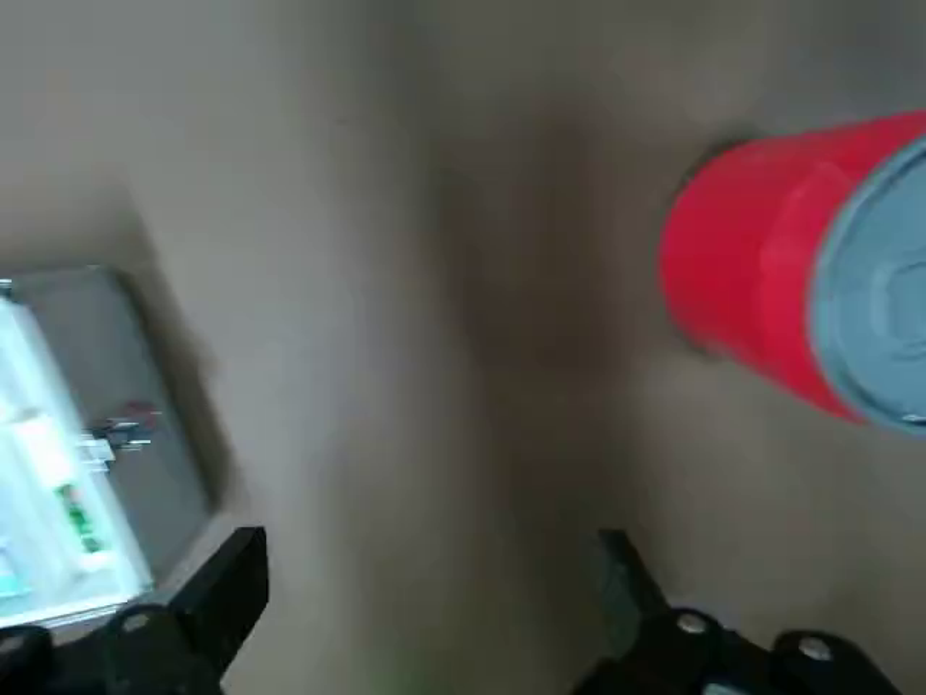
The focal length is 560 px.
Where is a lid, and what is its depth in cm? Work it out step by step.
Pixel: (870, 283)
Endpoints: (867, 178), (867, 416)
Size in the image = 416 - 178 = 238 px
Actual size ≈ 12.5 cm
Depth = focal length · actual size / size in the image = 560 · 12.5 / 238 = 29.4 cm
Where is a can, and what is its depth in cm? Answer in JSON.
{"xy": [792, 246], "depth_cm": 29.8}
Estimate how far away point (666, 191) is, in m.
0.463
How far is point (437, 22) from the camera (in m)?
0.430
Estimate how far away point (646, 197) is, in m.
0.464
